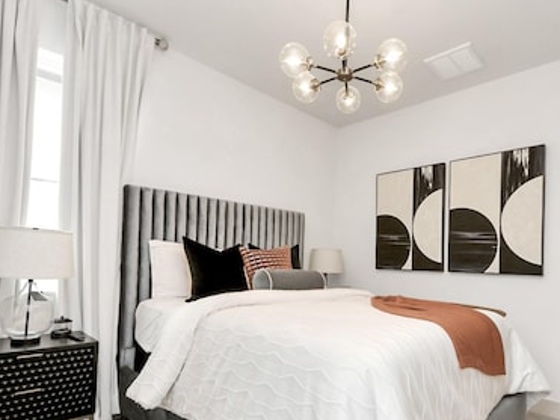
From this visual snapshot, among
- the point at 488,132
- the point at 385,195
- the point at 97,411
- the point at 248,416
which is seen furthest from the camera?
the point at 385,195

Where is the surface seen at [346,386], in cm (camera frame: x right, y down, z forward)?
(20, 53, 113)

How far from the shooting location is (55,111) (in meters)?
2.81

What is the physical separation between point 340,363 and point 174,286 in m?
1.83

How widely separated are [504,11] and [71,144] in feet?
9.02

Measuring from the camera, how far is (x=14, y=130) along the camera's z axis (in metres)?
2.52

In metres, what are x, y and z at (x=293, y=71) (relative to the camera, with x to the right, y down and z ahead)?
(0.09, -0.64, 1.95)

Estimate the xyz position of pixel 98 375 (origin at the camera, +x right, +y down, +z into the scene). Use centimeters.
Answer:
(-109, 104, 256)

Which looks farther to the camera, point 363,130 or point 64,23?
point 363,130

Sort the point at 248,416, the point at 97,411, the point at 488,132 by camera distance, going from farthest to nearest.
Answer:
the point at 488,132
the point at 97,411
the point at 248,416

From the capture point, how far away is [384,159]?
3913mm

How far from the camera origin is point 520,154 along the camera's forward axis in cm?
283

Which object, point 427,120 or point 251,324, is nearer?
point 251,324

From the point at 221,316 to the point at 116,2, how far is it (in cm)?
211

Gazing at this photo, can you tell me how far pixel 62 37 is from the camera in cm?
282

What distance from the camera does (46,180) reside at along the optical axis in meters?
2.73

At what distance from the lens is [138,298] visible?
2756mm

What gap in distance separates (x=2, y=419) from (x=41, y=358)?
0.29m

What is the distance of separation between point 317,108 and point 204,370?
9.70 ft

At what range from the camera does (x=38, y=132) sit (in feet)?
9.04

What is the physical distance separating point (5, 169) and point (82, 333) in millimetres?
980

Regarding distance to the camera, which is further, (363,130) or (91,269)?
(363,130)

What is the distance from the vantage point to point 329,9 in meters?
2.57
